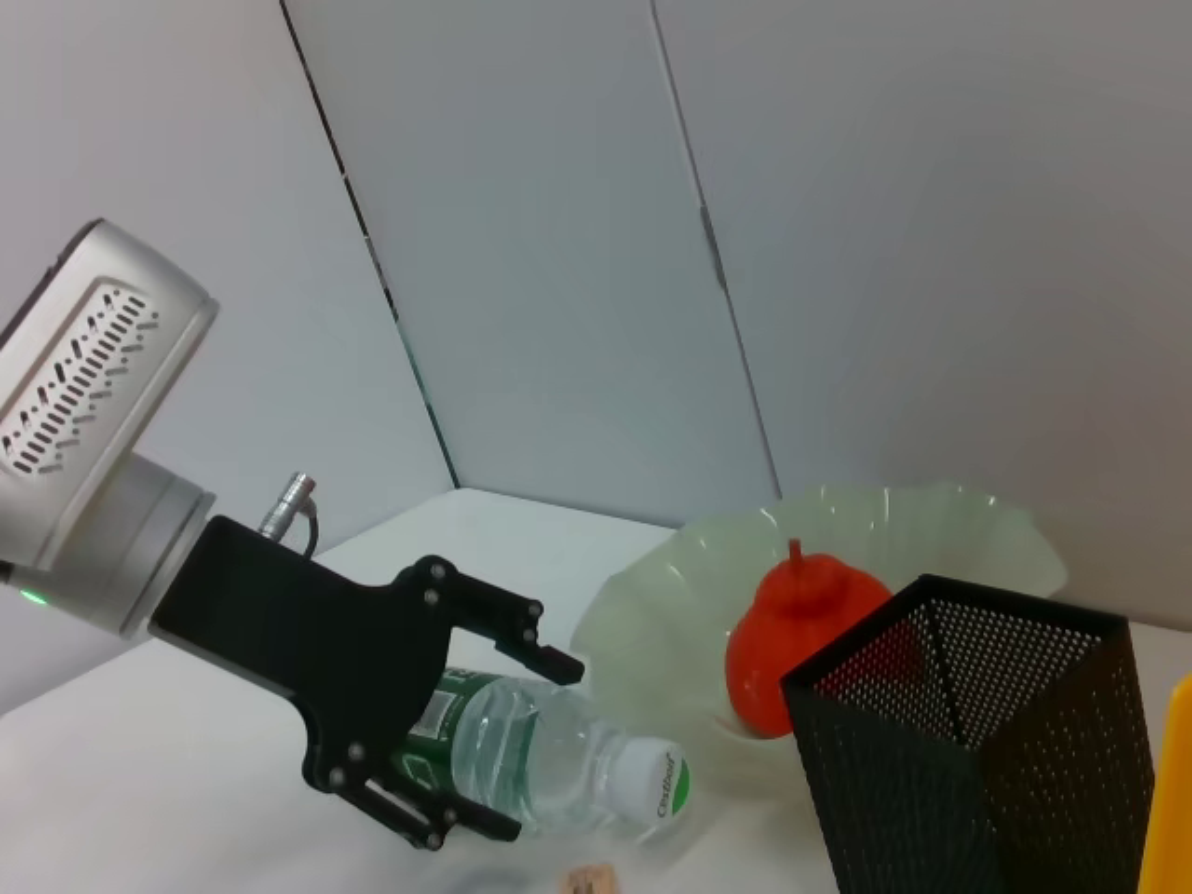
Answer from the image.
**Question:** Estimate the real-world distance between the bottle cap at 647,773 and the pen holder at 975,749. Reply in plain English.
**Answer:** The real-world distance between the bottle cap at 647,773 and the pen holder at 975,749 is approximately 18.2 cm.

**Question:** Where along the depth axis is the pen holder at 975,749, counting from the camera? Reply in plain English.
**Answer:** The pen holder at 975,749 sits 28.2 cm from the camera.

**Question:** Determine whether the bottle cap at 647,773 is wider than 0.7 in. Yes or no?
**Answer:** yes

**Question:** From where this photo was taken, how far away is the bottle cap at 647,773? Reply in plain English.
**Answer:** The bottle cap at 647,773 appears at a camera distance of 43.9 cm.

